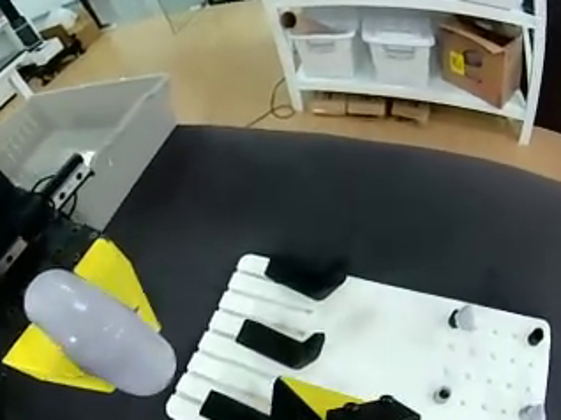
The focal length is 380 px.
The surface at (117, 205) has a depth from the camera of 42.4 cm.
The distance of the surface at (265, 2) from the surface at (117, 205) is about 132.8 cm.
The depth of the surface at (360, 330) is 27.7 cm.
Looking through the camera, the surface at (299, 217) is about 37.1 cm away.
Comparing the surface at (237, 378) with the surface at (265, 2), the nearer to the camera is the surface at (237, 378).
